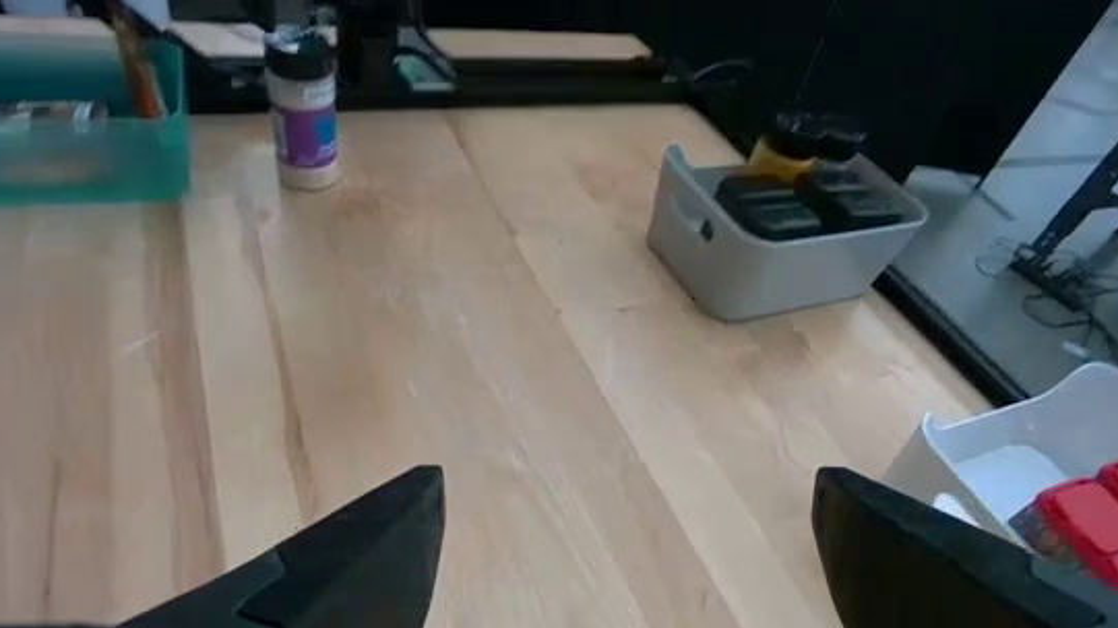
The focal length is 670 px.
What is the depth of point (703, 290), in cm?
52.1
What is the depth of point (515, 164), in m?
0.62
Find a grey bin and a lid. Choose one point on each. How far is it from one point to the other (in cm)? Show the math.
Grey bin: pixel (749, 277), depth ≈ 48.9 cm
Lid: pixel (298, 50), depth ≈ 46.6 cm
Offset in the image plane ≈ 35.7 cm
Depth offset = 48.9 - 46.6 = 2.3 cm
Straight-line distance = √(offset in the image plane² + depth offset²) = √(35.7² + 2.3²) = 35.8 cm
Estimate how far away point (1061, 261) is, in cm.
252.2
